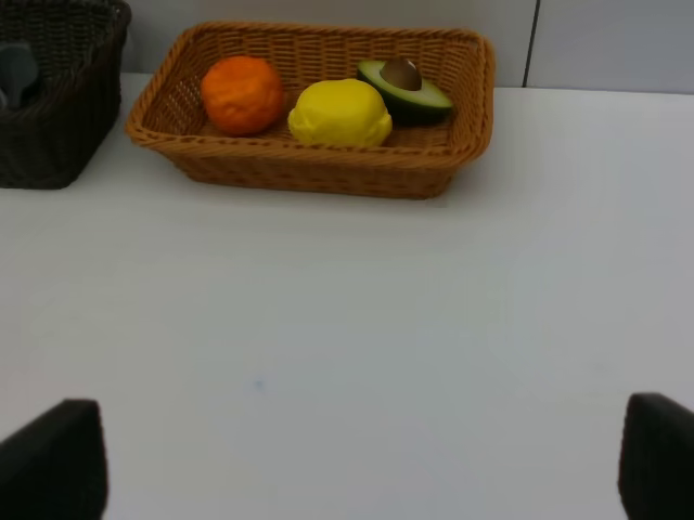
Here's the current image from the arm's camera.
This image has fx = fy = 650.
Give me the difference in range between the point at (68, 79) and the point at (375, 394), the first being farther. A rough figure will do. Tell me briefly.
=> That's about 11 cm.
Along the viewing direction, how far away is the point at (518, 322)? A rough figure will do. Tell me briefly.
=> Maybe 46 cm.
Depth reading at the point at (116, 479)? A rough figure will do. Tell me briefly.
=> It's 39 cm away.
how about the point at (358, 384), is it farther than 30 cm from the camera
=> yes
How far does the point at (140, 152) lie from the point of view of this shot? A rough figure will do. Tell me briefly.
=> Its depth is about 62 cm.
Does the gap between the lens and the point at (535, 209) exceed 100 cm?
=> no
